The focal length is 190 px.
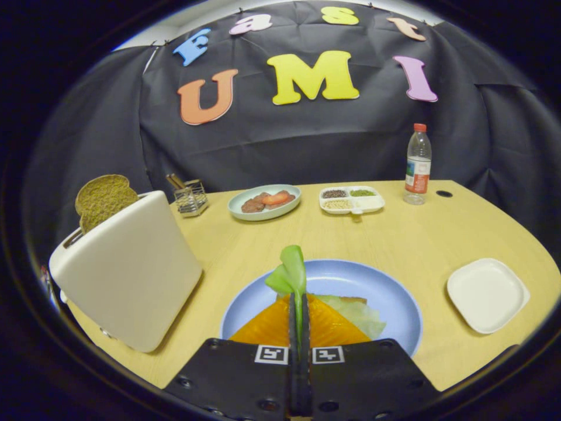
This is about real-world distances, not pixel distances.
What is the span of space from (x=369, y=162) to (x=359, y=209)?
1.306 ft

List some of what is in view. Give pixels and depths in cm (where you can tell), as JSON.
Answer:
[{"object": "blue plate", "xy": [395, 292], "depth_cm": 16.0}, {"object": "white tray", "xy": [488, 294]}, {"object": "dish", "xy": [263, 202], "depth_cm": 51.6}, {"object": "divided tray", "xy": [352, 200], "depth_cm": 44.5}, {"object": "bottle", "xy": [418, 165], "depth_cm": 35.1}, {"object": "toaster", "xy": [128, 272]}]

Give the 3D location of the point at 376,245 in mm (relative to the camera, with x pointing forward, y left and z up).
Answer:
(291, -165, -70)

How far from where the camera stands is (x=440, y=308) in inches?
5.23

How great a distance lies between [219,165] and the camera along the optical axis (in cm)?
79.3

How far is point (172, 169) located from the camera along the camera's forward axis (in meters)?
0.83

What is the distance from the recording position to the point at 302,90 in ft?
1.97

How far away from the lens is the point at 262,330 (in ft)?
0.28

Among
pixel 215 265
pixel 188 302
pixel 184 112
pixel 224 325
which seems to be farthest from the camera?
pixel 184 112

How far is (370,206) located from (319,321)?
0.37m

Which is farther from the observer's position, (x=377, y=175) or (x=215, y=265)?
(x=377, y=175)

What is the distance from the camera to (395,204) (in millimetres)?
416

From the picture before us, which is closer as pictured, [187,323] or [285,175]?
[187,323]

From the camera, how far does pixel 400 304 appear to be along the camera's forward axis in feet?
0.47

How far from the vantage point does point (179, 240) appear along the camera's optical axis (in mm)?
235

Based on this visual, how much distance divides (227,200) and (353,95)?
0.67 metres

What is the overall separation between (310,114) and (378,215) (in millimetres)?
529

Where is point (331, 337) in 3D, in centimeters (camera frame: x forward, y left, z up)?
(7.5, -2.4, -7.7)
